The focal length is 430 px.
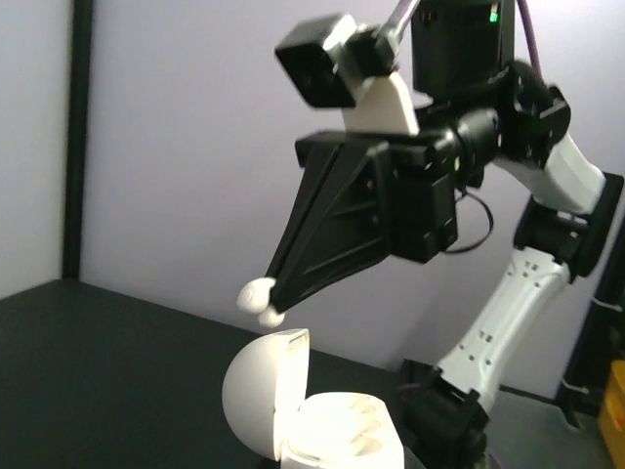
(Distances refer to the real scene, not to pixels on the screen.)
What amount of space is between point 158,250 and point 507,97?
75.6 cm

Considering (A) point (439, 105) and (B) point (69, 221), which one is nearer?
(A) point (439, 105)

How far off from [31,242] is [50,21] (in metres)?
0.401

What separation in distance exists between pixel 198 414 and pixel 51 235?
1.765ft

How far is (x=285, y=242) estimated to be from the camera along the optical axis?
0.227 meters

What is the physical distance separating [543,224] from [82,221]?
86.7cm

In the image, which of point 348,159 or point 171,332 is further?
point 171,332

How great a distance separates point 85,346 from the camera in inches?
26.91

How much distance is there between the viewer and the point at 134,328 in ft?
2.487

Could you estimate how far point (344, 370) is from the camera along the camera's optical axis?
2.429 ft

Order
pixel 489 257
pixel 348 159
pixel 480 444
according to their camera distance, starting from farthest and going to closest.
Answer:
pixel 489 257 → pixel 480 444 → pixel 348 159

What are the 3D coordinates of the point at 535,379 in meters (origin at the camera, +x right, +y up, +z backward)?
(0.414, -0.270, -0.757)

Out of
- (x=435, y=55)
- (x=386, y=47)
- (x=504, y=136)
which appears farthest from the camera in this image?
(x=504, y=136)

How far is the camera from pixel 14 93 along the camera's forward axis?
73.0cm

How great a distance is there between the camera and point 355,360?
82.6 centimetres

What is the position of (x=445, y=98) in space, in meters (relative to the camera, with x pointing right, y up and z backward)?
(0.086, 0.087, -0.268)

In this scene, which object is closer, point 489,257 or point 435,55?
point 435,55

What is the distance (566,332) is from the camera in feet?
2.382

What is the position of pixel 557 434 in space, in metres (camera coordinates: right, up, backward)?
(0.399, -0.326, -0.659)

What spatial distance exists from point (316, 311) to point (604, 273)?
512mm

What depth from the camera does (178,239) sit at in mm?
870

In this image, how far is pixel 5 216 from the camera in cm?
77.3

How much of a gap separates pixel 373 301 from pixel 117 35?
68.8 centimetres
